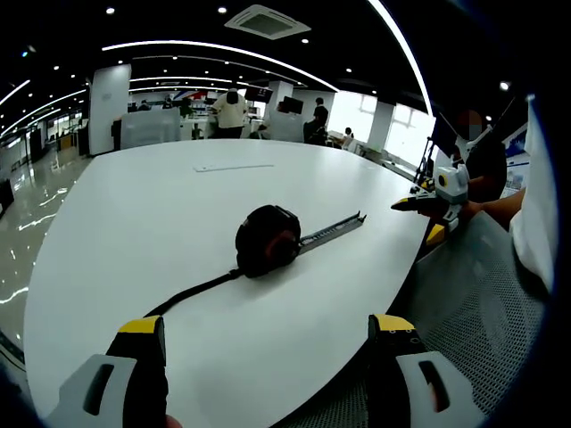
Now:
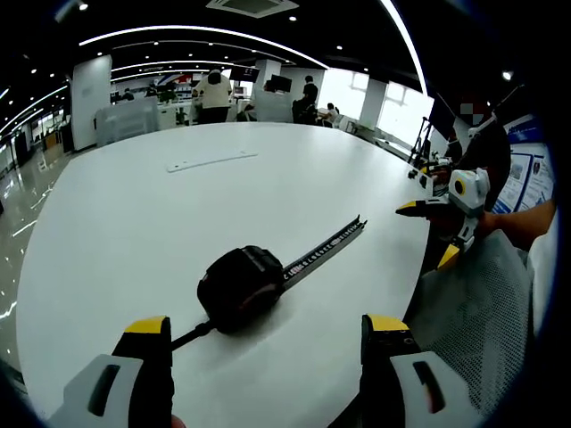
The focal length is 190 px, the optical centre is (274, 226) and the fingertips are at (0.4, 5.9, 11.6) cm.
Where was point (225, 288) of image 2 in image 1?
[256, 233]
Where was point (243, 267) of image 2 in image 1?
[271, 216]
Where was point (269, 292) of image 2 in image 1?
[290, 243]
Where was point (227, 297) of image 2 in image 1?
[257, 240]
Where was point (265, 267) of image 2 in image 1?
[290, 215]
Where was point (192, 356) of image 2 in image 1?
[220, 296]
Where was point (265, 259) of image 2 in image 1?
[288, 212]
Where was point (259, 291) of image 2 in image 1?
[283, 233]
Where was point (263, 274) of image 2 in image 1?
[288, 221]
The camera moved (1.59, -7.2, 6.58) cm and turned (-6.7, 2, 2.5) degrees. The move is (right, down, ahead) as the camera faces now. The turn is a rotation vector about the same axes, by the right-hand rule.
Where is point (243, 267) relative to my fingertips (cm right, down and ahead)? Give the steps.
Match in image 1: (271, 216)
Lens distortion: small
Corrected for the turn = (271, 216) rotated by (6.7, -2, -2.5) degrees = (263, 194)
Disparity in y = 194 - 267 = -73 px
Pixels from centre = 194 - 226 = -32 px
Depth = (focal length × move down - pixels from centre × move ahead) / disparity = (190 × (-7.2) - (-32) × 6.58) / (-73) = (-1368 - (-210.56)) / (-73) = -1157.44 / (-73) = 15.9 cm
Right of the camera = (x - centre x) × depth / focal length = (243 - 274) × 15.9 / 190 = -2.6 cm
Down from the camera = (y - centre y) × depth / focal length = (267 - 226) × 15.9 / 190 = 3.4 cm
From the fingertips = (right, down, depth) - fingertips = (-2.6, 3.4, 15.9) - (0.4, 5.9, 11.6) = (-3.0, -2.5, 4.3) cm
If I closed now, would that point be between the fingertips? no
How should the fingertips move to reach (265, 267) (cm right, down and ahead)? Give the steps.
Match in image 1: (290, 215)
Lens distortion: small
Corrected for the turn = (290, 215) rotated by (6.7, -2, -2.5) degrees = (283, 192)
Disparity in y = 192 - 267 = -75 px
Pixels from centre = 192 - 226 = -34 px
Depth = (focal length × move down - pixels from centre × move ahead) / disparity = (190 × (-7.2) - (-34) × 6.58) / (-75) = (-1368 - (-223.72)) / (-75) = -1144.28 / (-75) = 15.3 cm
Right of the camera = (x - centre x) × depth / focal length = (265 - 274) × 15.3 / 190 = -0.7 cm
Down from the camera = (y - centre y) × depth / focal length = (267 - 226) × 15.3 / 190 = 3.3 cm
From the fingertips = (right, down, depth) - fingertips = (-0.7, 3.3, 15.3) - (0.4, 5.9, 11.6) = (-1.1, -2.6, 3.7) cm
If I closed now, would that point be between the fingertips? no
